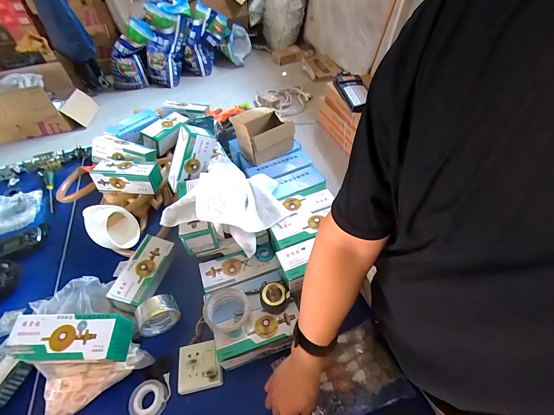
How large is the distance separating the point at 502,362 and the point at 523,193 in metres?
0.165

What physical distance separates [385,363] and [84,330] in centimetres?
57.5

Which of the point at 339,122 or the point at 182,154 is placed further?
the point at 339,122

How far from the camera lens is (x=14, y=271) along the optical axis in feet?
2.508

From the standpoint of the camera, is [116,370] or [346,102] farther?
[346,102]

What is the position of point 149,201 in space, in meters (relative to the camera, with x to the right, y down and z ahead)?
(-0.407, -0.018, 0.871)

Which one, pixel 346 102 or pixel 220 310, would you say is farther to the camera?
pixel 346 102

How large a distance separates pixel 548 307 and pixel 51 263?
3.581ft

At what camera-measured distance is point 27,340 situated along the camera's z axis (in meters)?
0.484

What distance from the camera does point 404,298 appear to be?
0.368m

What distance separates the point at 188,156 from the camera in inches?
28.88

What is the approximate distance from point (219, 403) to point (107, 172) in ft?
2.252

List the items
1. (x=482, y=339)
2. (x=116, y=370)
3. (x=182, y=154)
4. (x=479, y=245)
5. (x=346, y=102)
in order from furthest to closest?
(x=346, y=102)
(x=182, y=154)
(x=116, y=370)
(x=482, y=339)
(x=479, y=245)

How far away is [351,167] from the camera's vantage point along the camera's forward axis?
348 mm

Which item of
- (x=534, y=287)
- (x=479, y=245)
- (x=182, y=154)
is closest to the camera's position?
(x=534, y=287)

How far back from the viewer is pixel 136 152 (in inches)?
34.47

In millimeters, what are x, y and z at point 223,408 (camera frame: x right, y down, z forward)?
(-105, 397, 539)

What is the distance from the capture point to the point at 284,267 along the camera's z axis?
566mm

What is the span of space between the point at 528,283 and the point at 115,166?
0.954 m

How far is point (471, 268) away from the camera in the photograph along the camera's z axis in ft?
0.820

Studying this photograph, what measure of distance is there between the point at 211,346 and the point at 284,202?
0.365 meters

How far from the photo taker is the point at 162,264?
2.272 feet

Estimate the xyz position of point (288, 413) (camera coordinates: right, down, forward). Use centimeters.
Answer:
(1.9, 34.2, 45.5)
